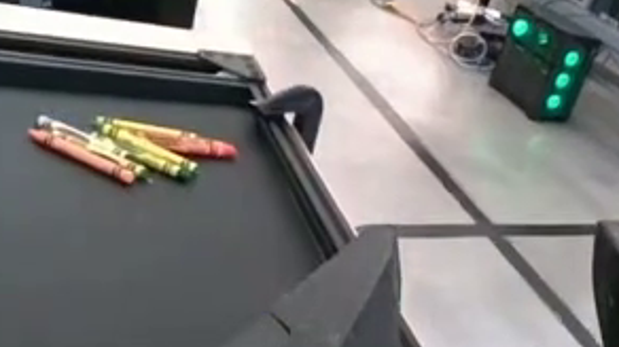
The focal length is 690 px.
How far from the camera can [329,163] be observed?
243.9 centimetres

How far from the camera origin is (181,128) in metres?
0.624

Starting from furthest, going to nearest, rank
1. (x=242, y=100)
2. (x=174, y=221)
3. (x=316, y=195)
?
1. (x=242, y=100)
2. (x=316, y=195)
3. (x=174, y=221)

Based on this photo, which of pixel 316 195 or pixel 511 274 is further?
pixel 511 274

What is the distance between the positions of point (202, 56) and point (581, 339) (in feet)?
5.159

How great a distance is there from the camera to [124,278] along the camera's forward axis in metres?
0.446

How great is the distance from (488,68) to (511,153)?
3.510 feet

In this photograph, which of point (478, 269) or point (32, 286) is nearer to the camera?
point (32, 286)

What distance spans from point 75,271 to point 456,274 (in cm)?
171.7

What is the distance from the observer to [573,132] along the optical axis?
10.710 feet

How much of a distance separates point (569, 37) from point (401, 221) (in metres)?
1.540

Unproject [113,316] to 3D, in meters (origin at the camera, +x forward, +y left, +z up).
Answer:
(0.416, 0.108, -0.080)

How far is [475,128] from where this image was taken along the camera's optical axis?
3024 millimetres

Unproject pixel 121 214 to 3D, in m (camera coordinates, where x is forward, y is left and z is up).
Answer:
(0.502, 0.125, -0.028)

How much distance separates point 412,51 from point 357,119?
3.562 feet

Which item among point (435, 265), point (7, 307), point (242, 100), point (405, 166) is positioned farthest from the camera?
point (405, 166)

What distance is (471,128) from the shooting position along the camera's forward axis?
3010mm

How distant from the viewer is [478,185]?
2542mm

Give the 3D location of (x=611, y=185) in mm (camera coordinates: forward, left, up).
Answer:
(2839, -1314, -53)

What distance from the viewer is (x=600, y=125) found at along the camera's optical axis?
346.3 cm

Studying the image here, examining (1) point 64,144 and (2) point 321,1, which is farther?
(2) point 321,1

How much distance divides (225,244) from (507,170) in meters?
2.381

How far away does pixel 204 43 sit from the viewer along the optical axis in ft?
2.554
